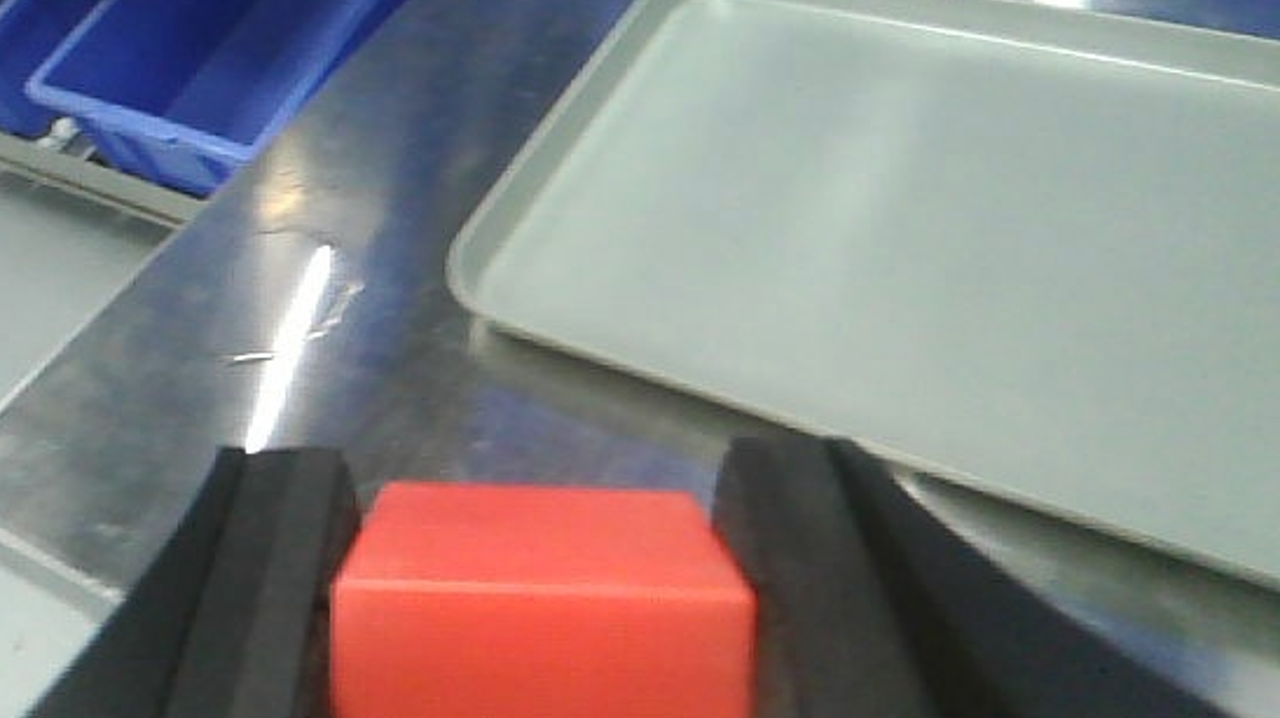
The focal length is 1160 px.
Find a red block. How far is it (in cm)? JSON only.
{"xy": [541, 646], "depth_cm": 9.2}
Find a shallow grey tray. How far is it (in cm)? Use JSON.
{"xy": [951, 230], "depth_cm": 41.8}
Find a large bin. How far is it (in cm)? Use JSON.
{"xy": [239, 12], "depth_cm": 125.5}
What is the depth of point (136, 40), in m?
1.171
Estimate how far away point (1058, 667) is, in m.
0.076
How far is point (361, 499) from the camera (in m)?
0.376
